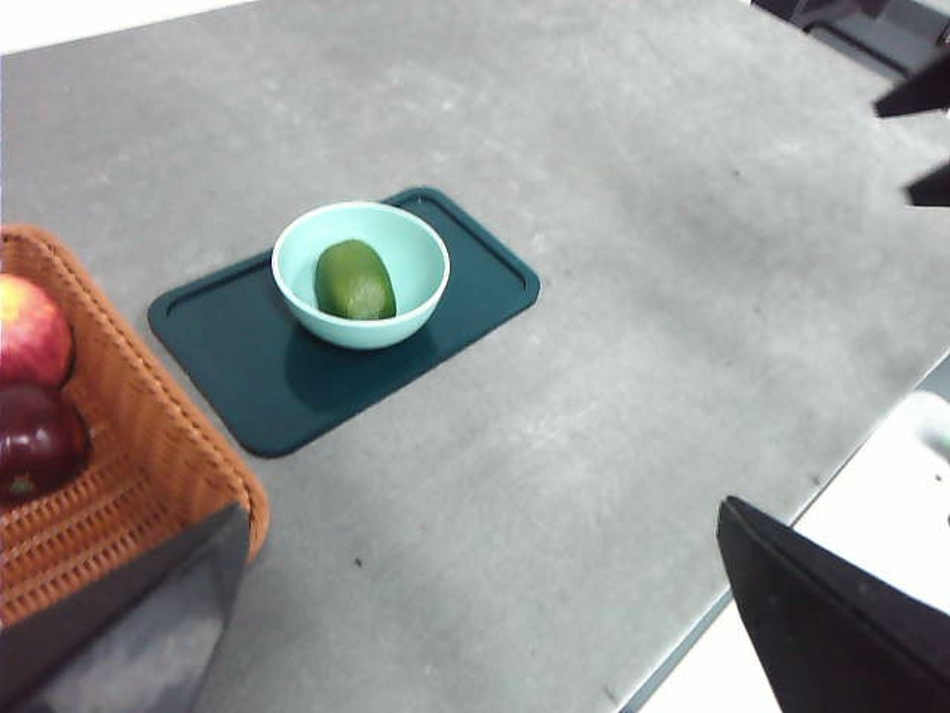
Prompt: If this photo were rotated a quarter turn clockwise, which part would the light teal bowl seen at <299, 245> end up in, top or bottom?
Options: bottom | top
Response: top

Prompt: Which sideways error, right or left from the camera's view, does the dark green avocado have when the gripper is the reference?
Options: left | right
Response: left

